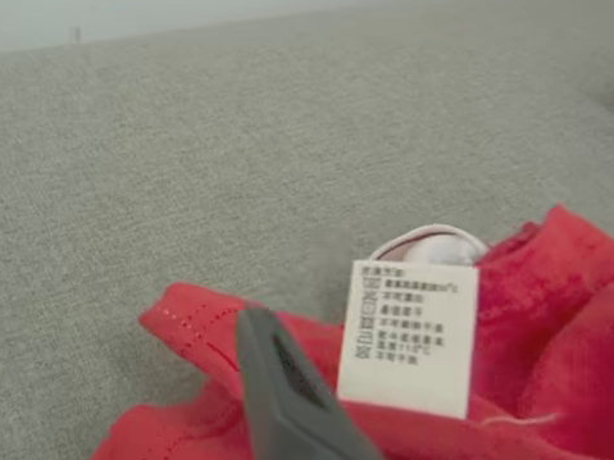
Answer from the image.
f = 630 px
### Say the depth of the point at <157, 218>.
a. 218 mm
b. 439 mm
a.

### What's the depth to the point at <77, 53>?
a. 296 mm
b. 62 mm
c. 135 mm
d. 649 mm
a.

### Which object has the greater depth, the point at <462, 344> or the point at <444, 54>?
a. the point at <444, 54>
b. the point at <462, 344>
a.

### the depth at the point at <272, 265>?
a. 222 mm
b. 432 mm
a.

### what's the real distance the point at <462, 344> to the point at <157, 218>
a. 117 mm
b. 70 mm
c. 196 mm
a.

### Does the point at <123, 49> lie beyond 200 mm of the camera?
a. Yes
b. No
a.

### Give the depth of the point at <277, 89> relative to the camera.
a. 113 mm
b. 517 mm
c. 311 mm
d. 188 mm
c.

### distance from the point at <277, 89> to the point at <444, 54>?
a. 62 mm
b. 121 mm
b.

